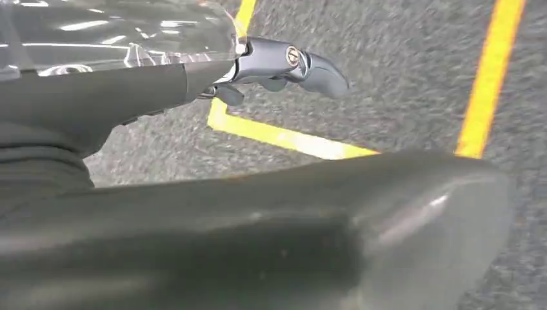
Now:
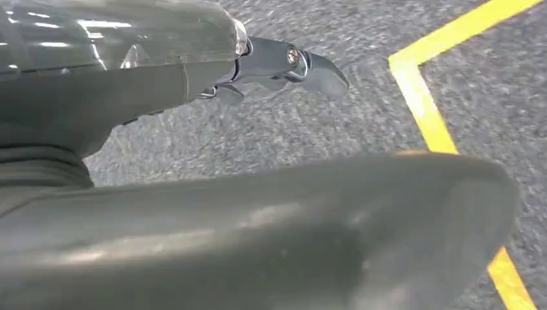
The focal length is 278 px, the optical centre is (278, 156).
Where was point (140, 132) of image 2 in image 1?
[125, 177]
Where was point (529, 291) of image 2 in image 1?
out of view
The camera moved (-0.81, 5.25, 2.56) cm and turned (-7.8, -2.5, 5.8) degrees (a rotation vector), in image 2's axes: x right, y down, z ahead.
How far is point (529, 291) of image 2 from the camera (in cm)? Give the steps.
In image 1: out of view, so can't triangulate
Estimated depth: about 39.0 cm
